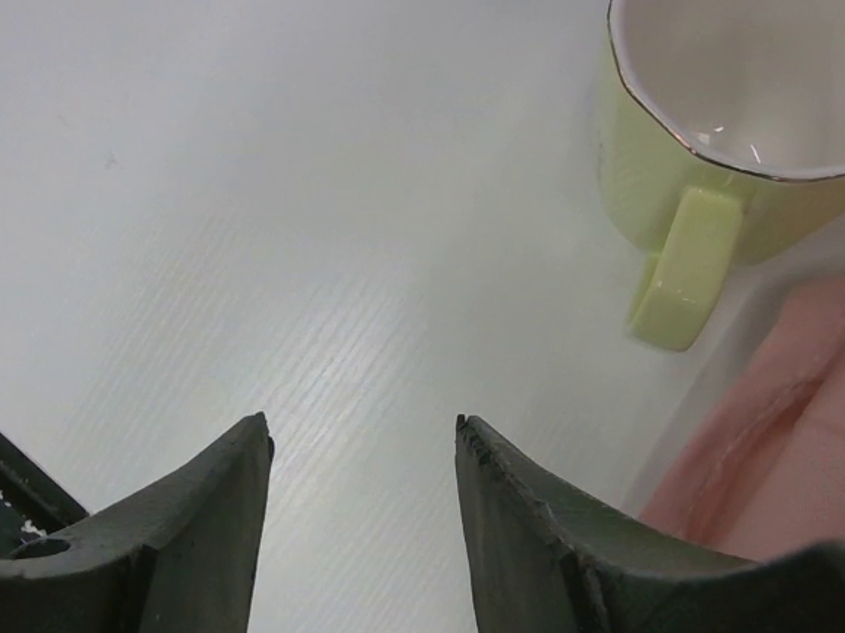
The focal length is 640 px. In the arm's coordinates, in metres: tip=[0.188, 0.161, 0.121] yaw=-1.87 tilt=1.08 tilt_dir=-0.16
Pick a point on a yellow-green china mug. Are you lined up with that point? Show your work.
Yellow-green china mug: at (777, 102)
Going straight down, the gripper lands at: (435, 446)
Gap right in the image ≈ 0.132 m
Gap up in the image ≈ 0.122 m
Image right, in the arm's axes = (cos(yaw), sin(yaw)) = (cos(-1.87), sin(-1.87)) = (-0.295, -0.956)
Image up, in the arm's axes = (-sin(yaw), cos(yaw)) = (0.956, -0.295)
Move = gap right × image right + gap up × image up = 0.132 × (-0.295, -0.956) + 0.122 × (0.956, -0.295) = (0.078, -0.162) m
Target = tip + move = (0.188, 0.161) + (0.078, -0.162) = (0.266, -0.001) m
Distance to move = √(0.078² + (-0.162)²) = 0.180 m
Lined up (within 0.02 m)? 0.180 ≥ 0.02, so no
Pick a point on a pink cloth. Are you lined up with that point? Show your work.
Pink cloth: at (842, 450)
Going straight down, the gripper lands at: (435, 446)
Gap right in the image ≈ 0.126 m
Gap up in the image ≈ -0.004 m
Image right, in the arm's axes = (cos(yaw), sin(yaw)) = (cos(-1.87), sin(-1.87)) = (-0.295, -0.956)
Image up, in the arm's axes = (-sin(yaw), cos(yaw)) = (0.956, -0.295)
Move = gap right × image right + gap up × image up = 0.126 × (-0.295, -0.956) + (-0.004) × (0.956, -0.295) = (-0.041, -0.119) m
Target = tip + move = (0.188, 0.161) + (-0.041, -0.119) = (0.147, 0.042) m
Distance to move = √((-0.041)² + (-0.119)²) = 0.126 m
Lined up (within 0.02 m)? 0.126 ≥ 0.02, so no
